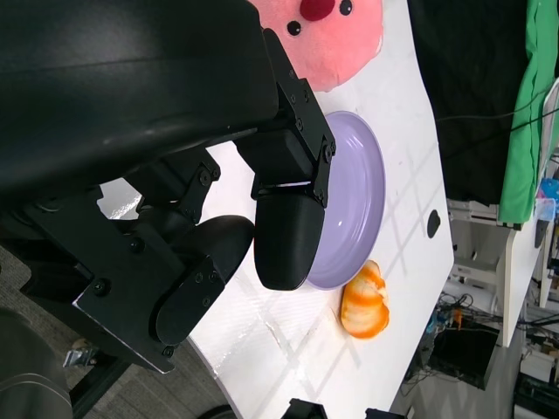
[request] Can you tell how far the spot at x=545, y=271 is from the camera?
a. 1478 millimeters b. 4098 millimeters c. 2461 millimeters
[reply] c
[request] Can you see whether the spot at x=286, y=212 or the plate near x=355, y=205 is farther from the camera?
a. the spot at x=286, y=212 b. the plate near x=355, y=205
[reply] b
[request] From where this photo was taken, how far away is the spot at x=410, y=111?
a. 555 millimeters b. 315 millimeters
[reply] a
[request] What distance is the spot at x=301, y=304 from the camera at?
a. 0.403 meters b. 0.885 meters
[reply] a
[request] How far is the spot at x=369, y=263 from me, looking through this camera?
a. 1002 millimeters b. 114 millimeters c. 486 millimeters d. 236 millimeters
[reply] c
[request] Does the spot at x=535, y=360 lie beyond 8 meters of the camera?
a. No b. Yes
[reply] a
